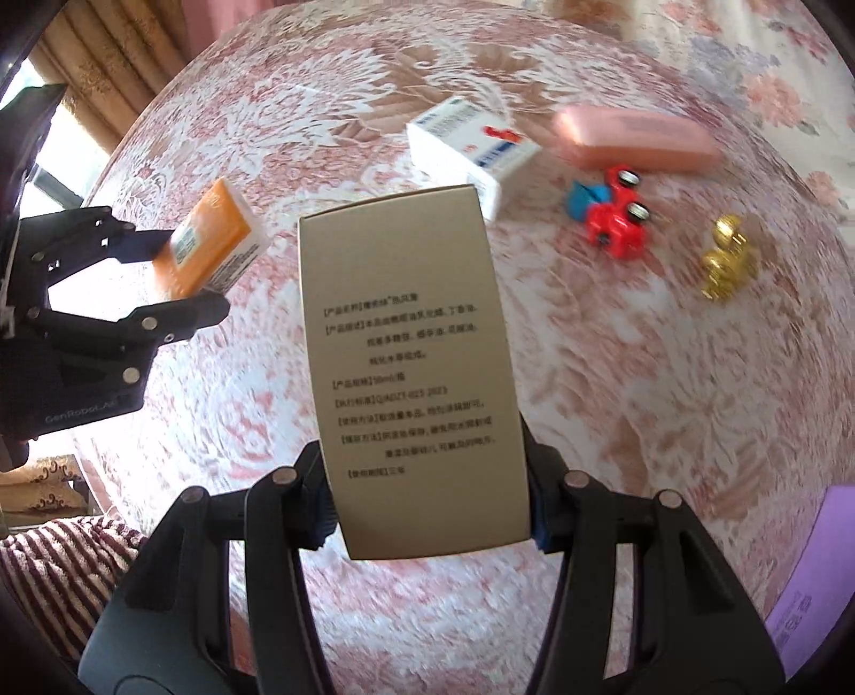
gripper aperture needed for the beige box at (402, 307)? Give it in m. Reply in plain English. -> 0.050 meters
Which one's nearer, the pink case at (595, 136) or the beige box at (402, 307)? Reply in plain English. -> The beige box, by the look of it.
